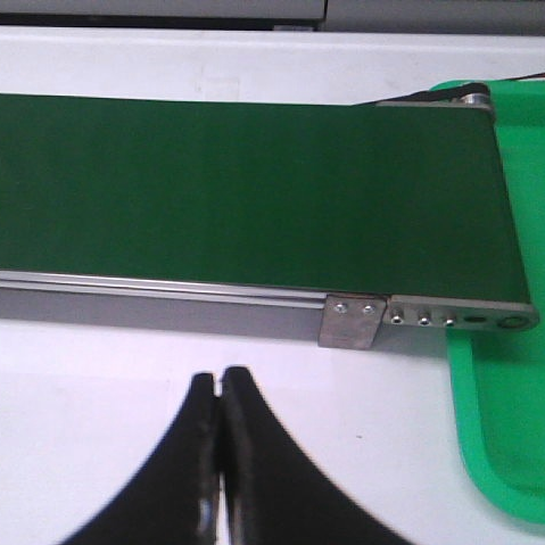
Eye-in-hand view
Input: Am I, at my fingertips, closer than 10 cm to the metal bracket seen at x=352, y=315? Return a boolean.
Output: False
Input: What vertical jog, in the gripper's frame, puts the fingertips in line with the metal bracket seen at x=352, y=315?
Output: 7.5 cm down
